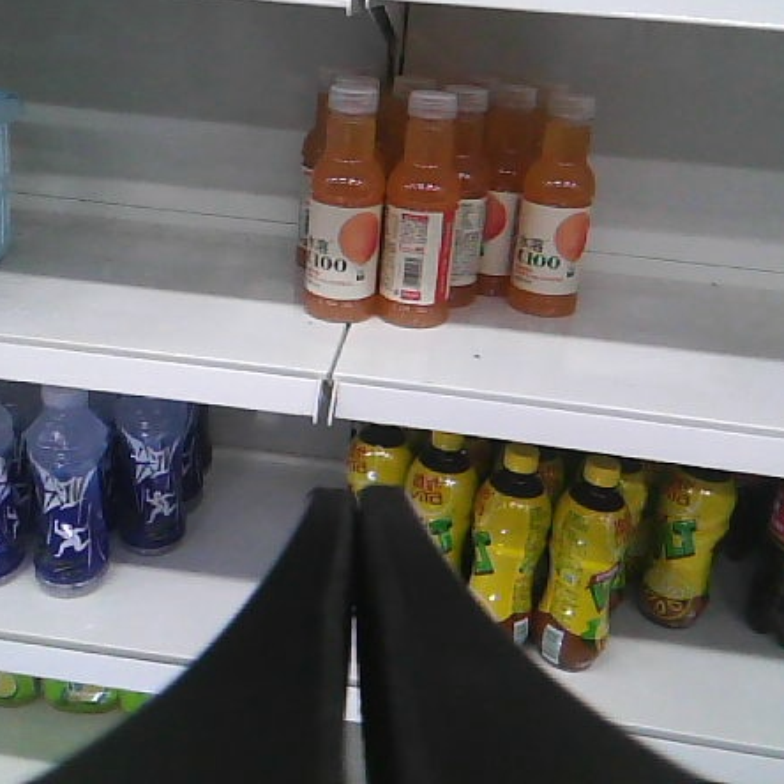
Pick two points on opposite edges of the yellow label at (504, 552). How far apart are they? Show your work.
True size ≈ 5.7 cm
Edge pixels: (473, 547), (537, 559)
Size in pixels = √((537 − 473)² + (559 − 547)²) = 65 px
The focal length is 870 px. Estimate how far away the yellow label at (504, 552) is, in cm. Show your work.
Depth = focal length × true size / size in pixels = 870 × 5.7 / 65 = 76.3 cm
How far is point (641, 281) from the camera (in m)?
0.924
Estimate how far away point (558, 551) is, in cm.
77.5
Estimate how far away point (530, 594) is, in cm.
81.1
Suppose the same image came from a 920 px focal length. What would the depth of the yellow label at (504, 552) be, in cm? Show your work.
Depth = focal length × true size / size in pixels = 920 × 5.7 / 65 = 80.7 cm
